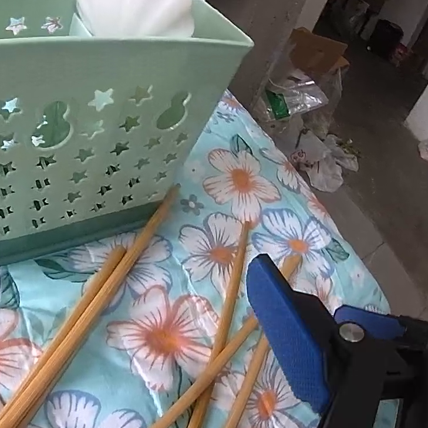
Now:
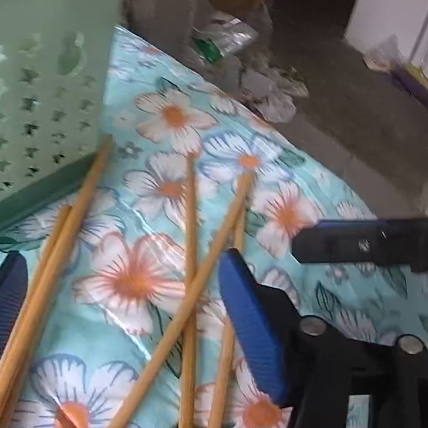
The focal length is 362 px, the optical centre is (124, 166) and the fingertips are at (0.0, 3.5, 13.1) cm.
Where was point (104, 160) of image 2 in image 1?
[166, 209]
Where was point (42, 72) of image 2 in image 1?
[142, 122]
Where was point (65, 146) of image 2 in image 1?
[136, 190]
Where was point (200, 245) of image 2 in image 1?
[235, 319]
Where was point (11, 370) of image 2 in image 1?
[30, 395]
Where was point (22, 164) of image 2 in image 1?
[91, 199]
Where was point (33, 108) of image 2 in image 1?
[121, 153]
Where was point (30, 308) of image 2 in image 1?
[65, 340]
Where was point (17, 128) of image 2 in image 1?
[100, 168]
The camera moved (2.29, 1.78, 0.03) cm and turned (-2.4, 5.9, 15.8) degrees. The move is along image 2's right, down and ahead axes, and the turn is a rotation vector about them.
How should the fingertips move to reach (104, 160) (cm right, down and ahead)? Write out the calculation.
Same point in image 1: (166, 209)
Lens distortion: small
Corrected for the turn = (166, 209) rotated by (2.4, -5.9, -15.8) degrees = (137, 186)
Shift in x = 137 − 104 = 33 px
Pixels from centre = 137 − 124 = 13 px
Depth = (focal length × move right − pixels from centre × move ahead) / shift = (362 × 2.29 − 13 × 0.03) / 33 = (828.98 − 0.39) / 33 = 828.59 / 33 = 25.1 cm
Right of the camera = (x − centre x) × depth / focal length = (104 − 124) × 25.1 / 362 = -1.4 cm
Down from the camera = (y − centre y) × depth / focal length = (160 − 166) × 25.1 / 362 = -0.4 cm
Offset = (right, down, depth) − fingertips = (-1.4, -0.4, 25.1) − (0.0, 3.5, 13.1) = (-1.4, -3.9, 12.0) cm
Between the fingers? no
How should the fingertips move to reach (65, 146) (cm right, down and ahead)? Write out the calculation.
Same point in image 1: (136, 190)
Lens distortion: small
Corrected for the turn = (136, 190) rotated by (2.4, -5.9, -15.8) degrees = (103, 176)
Shift in x = 103 − 65 = 38 px
Pixels from centre = 103 − 124 = -21 px
Depth = (focal length × move right − pixels from centre × move ahead) / shift = (362 × 2.29 − (-21) × 0.03) / 38 = (828.98 − (-0.63)) / 38 = 829.61 / 38 = 21.8 cm
Right of the camera = (x − centre x) × depth / focal length = (65 − 124) × 21.8 / 362 = -3.6 cm
Down from the camera = (y − centre y) × depth / focal length = (146 − 166) × 21.8 / 362 = -1.2 cm
Offset = (right, down, depth) − fingertips = (-3.6, -1.2, 21.8) − (0.0, 3.5, 13.1) = (-3.6, -4.7, 8.7) cm
Between the fingers? no
